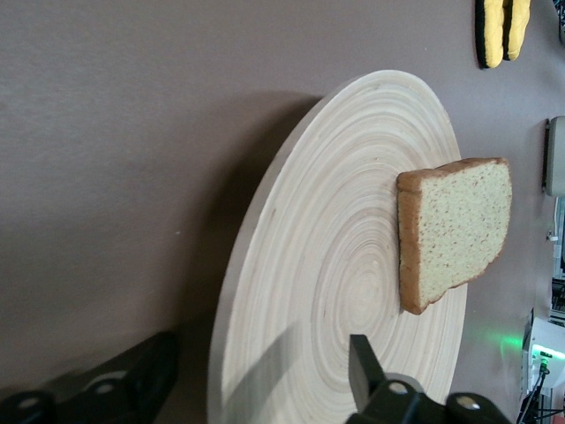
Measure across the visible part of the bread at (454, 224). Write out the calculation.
Physical span ≈ 10.9 cm
Endpoints: (453, 161), (456, 287)
Apparent span = √((456 - 453)² + (287 - 161)²) = 126 px
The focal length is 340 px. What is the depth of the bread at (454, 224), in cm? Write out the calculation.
Depth = focal length · physical span / apparent span = 340 · 10.9 / 126 = 29.4 cm
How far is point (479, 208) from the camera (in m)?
0.294
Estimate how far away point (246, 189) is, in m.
0.173
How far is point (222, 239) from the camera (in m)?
0.164
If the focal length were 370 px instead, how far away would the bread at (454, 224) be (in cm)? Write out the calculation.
Depth = focal length · physical span / apparent span = 370 · 10.9 / 126 = 32.0 cm
